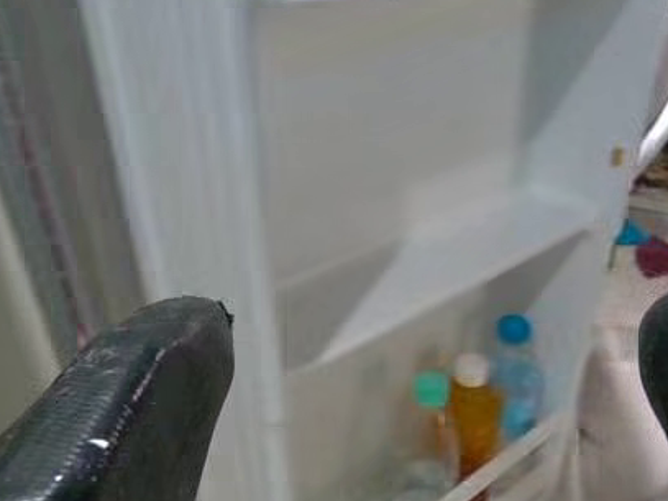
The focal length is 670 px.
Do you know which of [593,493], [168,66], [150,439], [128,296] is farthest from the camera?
[593,493]

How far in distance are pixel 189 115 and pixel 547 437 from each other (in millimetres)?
522

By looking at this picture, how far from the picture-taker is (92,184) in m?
0.345

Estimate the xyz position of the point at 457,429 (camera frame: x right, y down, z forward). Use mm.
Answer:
(113, 164, 594)

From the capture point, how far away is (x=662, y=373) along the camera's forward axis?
0.290ft

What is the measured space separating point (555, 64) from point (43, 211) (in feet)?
1.275

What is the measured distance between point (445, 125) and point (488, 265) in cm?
11.0

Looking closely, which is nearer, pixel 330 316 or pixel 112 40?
pixel 112 40

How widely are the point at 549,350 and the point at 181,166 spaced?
45.2 cm

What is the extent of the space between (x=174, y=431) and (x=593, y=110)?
519 mm

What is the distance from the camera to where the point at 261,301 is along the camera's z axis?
0.333 m

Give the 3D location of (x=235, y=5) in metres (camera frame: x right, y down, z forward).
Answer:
(-0.037, -0.093, 0.263)

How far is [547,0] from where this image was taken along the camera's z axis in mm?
505

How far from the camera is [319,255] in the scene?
46.5cm

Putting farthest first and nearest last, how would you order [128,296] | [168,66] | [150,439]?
[128,296]
[168,66]
[150,439]

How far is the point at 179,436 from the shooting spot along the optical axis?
0.263 feet

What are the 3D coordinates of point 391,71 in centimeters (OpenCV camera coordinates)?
(3.9, -11.8, 44.5)

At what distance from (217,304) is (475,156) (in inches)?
18.40

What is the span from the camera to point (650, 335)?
0.093 metres

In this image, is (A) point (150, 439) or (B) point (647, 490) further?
(B) point (647, 490)

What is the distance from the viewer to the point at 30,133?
33.7cm

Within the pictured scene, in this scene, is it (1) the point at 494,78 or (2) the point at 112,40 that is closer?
(2) the point at 112,40

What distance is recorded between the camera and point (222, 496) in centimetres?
45.5
